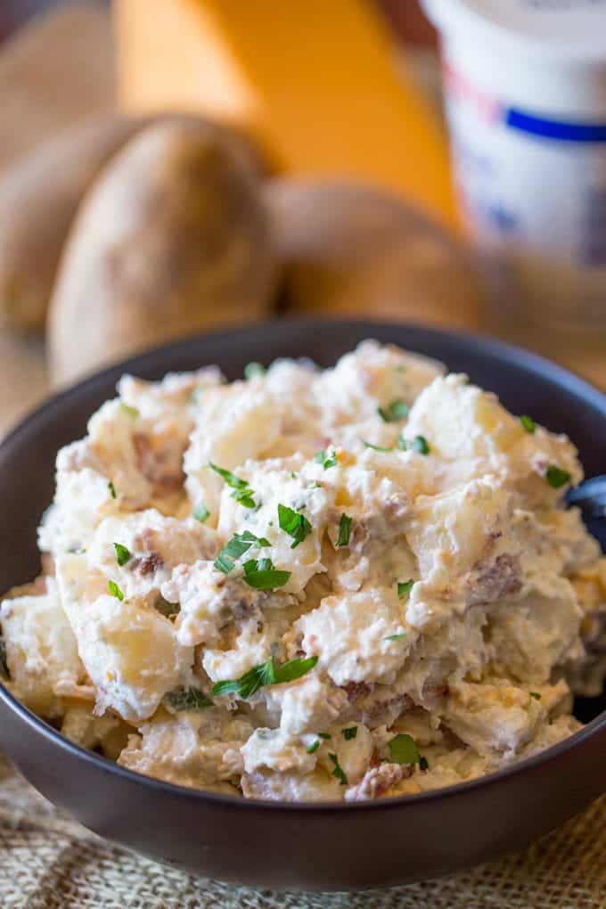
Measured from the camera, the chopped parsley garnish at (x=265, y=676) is fifteen inches away.
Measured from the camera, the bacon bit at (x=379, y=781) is fifteen inches away.
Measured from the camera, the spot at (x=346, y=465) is sixteen inches away.
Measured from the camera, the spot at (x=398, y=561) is sixteen inches away.
